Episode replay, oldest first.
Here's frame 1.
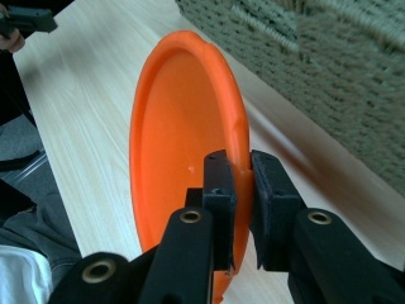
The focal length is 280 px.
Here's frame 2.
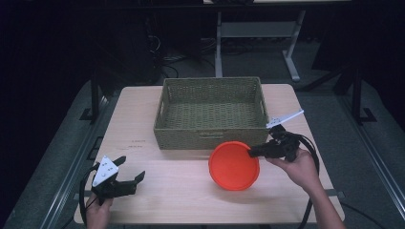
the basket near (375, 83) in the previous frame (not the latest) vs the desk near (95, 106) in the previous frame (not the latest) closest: the basket
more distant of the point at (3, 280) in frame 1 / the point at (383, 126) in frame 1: the point at (3, 280) in frame 1
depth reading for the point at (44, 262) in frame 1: 36.8 centimetres
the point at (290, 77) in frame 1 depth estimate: 22.3 centimetres
